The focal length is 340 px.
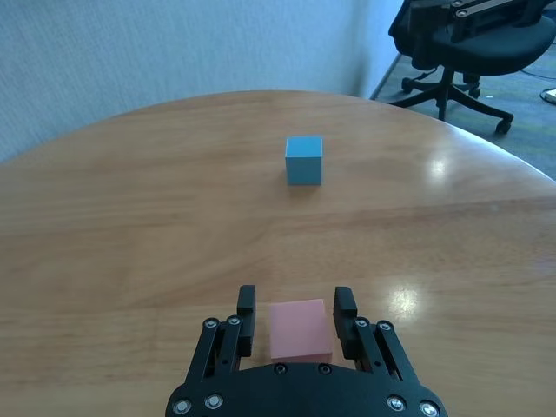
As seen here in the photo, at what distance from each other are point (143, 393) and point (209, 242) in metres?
0.109

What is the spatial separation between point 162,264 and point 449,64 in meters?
1.439

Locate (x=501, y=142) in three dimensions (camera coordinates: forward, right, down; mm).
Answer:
(1525, 1027, -312)

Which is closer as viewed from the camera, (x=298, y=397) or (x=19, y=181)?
(x=298, y=397)

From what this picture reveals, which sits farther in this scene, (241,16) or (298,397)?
(241,16)

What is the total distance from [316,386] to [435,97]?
181.9cm

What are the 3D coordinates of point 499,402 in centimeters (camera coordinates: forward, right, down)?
(16.8, 11.2, 9.5)

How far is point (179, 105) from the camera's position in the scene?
1.402 feet

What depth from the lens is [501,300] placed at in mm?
206

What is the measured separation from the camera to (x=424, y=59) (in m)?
1.362

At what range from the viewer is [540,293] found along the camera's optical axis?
8.15 inches

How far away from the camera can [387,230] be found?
0.253 metres

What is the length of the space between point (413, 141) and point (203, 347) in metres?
0.285

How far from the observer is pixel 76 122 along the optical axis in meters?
0.436

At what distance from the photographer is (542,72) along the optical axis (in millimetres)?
1959

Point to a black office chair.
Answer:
[460, 43]

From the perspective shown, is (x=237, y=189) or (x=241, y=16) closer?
(x=237, y=189)

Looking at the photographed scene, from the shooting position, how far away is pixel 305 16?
92.7 cm
